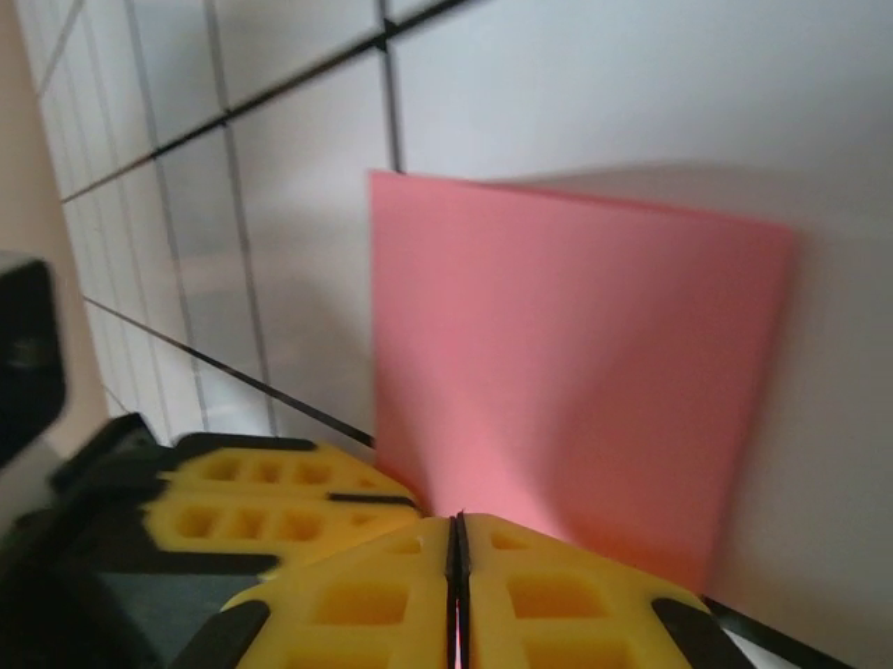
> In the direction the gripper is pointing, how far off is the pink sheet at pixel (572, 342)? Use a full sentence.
To be level with the pink sheet, the gripper must still advance 1.7 cm.
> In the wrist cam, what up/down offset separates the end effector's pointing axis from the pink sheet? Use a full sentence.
In tool coordinates, the vertical delta from the gripper's pointing axis to the pink sheet is 3.0 cm up.
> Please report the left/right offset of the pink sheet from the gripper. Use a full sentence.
The left/right gap between the gripper fingers and the pink sheet measures 2.0 cm to the right.
